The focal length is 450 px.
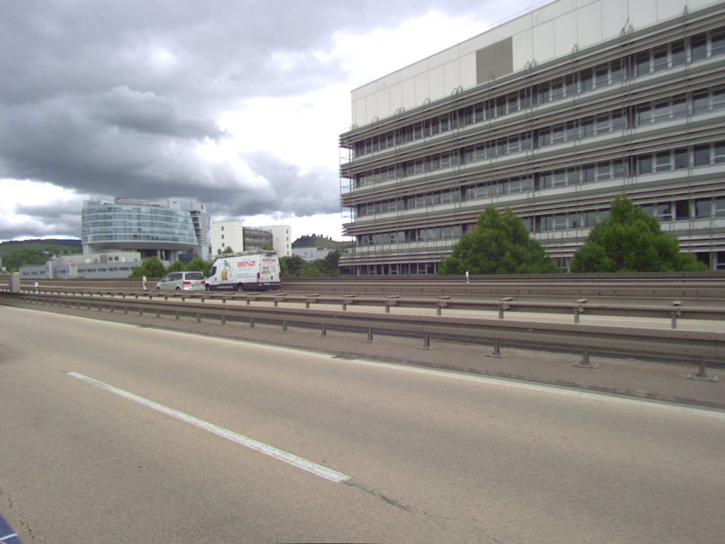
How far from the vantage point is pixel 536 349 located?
773cm

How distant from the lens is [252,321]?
11799mm

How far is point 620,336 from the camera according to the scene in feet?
20.4

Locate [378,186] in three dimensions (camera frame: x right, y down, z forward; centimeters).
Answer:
(210, -1148, 6266)

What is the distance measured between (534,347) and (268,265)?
72.9ft

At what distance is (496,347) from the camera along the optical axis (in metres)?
7.59

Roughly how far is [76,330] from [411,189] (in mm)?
48164

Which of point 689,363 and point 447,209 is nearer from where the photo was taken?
point 689,363

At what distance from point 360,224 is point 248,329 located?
5294cm

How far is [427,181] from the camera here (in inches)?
2173

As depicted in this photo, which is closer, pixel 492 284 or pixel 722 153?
pixel 492 284

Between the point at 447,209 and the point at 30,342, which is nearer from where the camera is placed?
the point at 30,342

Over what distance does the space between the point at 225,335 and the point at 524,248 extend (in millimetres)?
24031

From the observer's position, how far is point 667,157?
47.1 meters

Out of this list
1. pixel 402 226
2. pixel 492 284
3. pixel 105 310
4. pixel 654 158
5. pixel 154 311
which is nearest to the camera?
pixel 154 311

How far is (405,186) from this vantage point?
59335mm

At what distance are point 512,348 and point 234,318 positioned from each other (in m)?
8.44

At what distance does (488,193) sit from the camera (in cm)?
5001

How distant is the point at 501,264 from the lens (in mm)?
30177

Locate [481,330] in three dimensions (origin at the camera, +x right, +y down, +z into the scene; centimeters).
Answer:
(190, 90, 740)

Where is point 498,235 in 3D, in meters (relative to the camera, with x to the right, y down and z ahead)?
(8.99, -2.37, 30.77)

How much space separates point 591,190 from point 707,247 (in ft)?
32.8

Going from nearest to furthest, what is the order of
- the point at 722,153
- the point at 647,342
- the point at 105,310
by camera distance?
1. the point at 647,342
2. the point at 105,310
3. the point at 722,153
